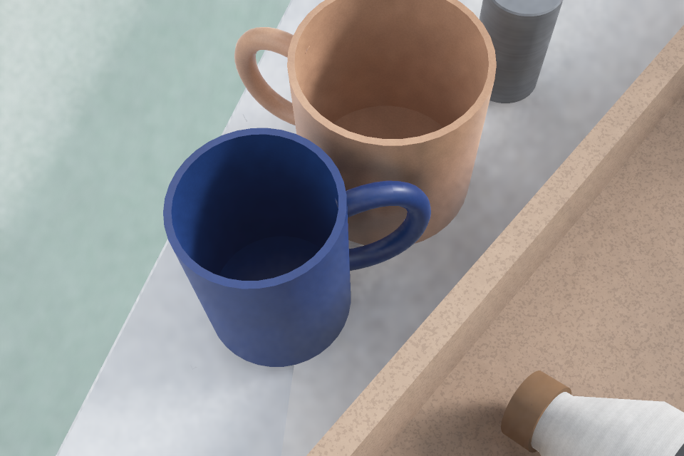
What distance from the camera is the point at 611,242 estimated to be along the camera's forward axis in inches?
14.28

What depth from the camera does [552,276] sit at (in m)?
0.36

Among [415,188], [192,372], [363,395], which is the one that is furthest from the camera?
[192,372]

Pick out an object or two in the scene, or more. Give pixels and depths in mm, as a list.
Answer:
- mug (385, 96): 395 mm

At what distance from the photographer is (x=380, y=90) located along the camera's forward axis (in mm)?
390

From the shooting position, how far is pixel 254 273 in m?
0.36

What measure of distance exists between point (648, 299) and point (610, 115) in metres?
0.09

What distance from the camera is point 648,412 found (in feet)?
0.88

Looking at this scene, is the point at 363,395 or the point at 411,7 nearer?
the point at 363,395

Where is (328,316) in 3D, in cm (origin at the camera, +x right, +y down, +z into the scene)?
(-0.5, 3.7, 31.6)

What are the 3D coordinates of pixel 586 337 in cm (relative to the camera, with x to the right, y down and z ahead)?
(11.0, 4.9, 34.1)

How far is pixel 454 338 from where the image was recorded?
0.905ft

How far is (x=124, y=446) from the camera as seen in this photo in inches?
12.94

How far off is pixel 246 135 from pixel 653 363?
20.3cm

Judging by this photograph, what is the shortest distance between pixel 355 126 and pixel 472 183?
0.07 metres

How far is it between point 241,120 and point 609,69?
20.2cm

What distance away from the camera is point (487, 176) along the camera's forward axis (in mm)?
385

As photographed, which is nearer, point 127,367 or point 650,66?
point 650,66
